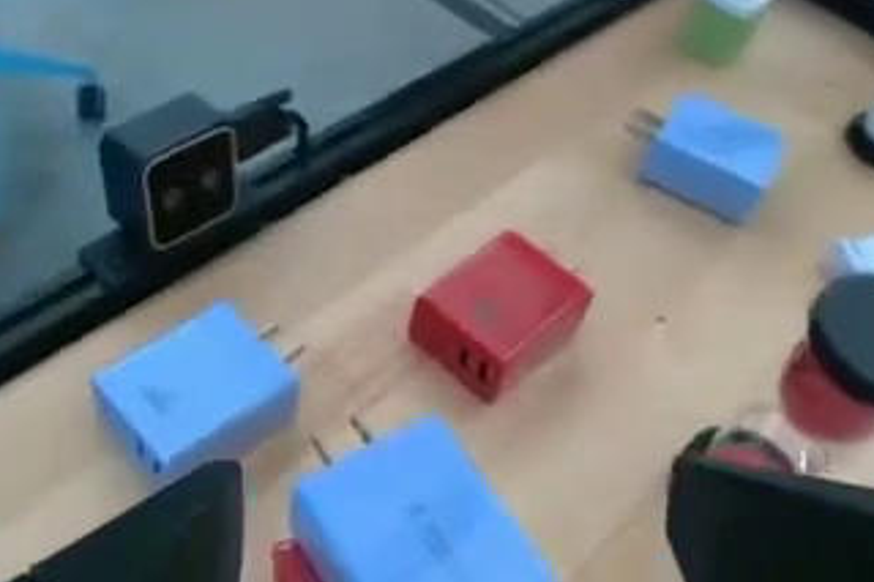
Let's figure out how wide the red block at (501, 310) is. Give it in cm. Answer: 6.0 centimeters
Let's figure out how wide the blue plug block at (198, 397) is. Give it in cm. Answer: 5.9 centimeters
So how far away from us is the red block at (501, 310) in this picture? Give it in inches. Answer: 13.2 inches
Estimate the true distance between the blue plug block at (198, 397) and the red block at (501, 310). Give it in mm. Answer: 117 millimeters
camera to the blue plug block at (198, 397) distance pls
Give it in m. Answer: 0.294 meters
